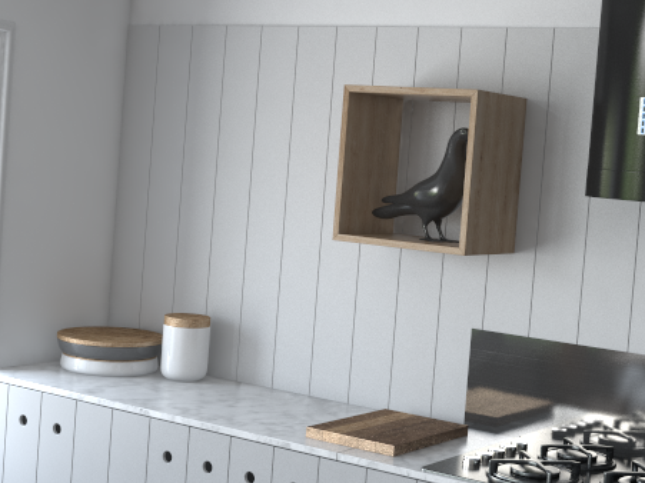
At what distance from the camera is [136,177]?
14.9 feet

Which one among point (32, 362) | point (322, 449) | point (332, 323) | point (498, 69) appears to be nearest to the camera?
point (322, 449)

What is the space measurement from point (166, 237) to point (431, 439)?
4.61ft

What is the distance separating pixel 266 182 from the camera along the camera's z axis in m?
4.19

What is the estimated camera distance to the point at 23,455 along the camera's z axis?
4050 millimetres

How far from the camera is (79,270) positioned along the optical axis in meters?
4.49

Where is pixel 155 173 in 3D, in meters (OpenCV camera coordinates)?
(-0.59, -0.24, 4.49)

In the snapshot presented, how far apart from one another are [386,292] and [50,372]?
1.17m

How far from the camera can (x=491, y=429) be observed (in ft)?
12.2

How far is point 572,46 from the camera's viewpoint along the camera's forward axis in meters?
3.54

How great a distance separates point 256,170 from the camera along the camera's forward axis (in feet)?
13.8

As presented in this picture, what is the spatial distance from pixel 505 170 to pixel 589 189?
1.49 feet

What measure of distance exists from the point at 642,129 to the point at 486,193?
0.60 meters

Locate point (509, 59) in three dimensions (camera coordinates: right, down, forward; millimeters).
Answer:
(546, -533, 3661)

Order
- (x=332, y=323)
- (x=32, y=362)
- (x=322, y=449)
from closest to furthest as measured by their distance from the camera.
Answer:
(x=322, y=449) < (x=332, y=323) < (x=32, y=362)

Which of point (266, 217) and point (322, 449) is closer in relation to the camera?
point (322, 449)

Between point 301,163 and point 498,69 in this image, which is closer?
point 498,69

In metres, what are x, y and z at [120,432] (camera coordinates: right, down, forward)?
(-0.59, 0.57, 3.80)

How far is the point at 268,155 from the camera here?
4189 millimetres

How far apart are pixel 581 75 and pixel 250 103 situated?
47.1 inches

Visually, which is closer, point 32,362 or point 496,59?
point 496,59

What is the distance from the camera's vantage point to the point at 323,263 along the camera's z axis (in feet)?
13.3

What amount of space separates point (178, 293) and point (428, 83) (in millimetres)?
1214
